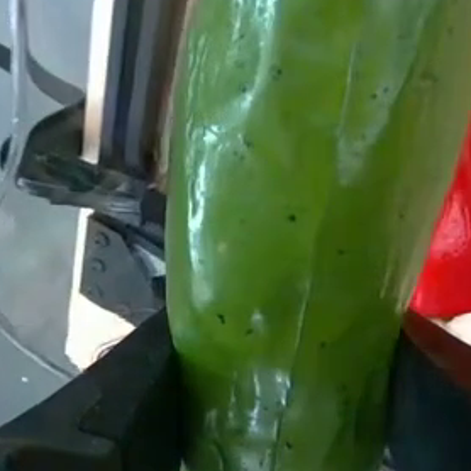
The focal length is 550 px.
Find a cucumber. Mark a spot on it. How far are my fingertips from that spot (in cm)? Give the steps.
Where the fingertips would meet: at (282, 326), depth ≈ 11.0 cm
Cucumber: at (334, 53), depth ≈ 6.7 cm
Forward = object depth − fingertip depth = 6.7 − 11.0 = -4.3 cm
Right of the fingertips ≈ 0.2 cm
Down from the fingertips ≈ -4.1 cm
Straight-line distance = √(forward² + right² + down²) = √((-4.3)² + 0.2² + (-4.1)²) = 5.9 cm
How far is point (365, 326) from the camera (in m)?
0.080
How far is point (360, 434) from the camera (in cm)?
8.8
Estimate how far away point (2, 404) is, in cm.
274.5
